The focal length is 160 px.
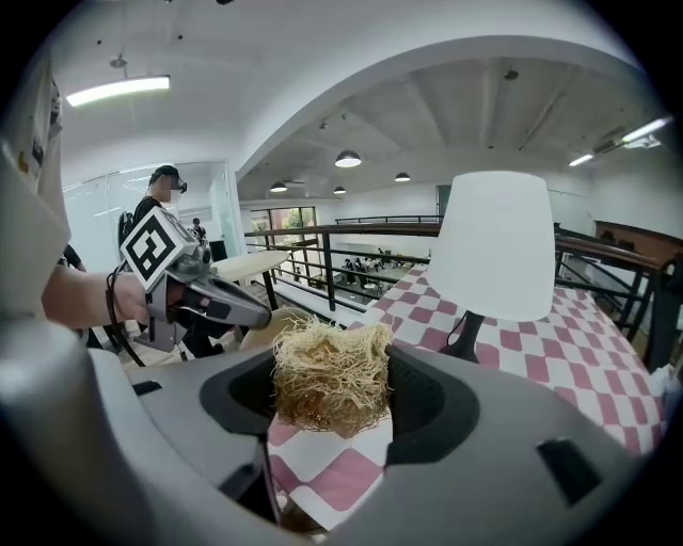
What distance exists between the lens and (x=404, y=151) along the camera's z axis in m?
4.96

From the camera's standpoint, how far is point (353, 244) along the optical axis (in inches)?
308.64

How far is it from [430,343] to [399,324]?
10.6 cm

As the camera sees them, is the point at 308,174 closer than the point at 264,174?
No

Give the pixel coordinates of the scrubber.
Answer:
(329, 376)

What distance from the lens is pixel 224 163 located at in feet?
7.27

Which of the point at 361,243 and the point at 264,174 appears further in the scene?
the point at 361,243

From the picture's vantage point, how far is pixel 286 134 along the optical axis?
5.129 feet

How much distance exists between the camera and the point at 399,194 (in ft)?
20.21

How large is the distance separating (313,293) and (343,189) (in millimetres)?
5888

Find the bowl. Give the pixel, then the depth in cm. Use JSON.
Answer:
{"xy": [270, 324], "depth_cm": 20.7}

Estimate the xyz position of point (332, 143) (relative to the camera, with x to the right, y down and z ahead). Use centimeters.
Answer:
(-19.1, -372.6, 413.8)

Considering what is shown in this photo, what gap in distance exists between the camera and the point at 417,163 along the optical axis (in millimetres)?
5049

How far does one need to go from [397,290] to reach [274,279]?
93.30 inches

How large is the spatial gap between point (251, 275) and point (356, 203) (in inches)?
285.31

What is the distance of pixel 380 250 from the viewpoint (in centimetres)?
732.0

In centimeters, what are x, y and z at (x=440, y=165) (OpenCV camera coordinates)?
(364.2, -366.1, 466.9)

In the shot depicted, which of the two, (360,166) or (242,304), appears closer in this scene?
(242,304)

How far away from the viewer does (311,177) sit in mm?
5593
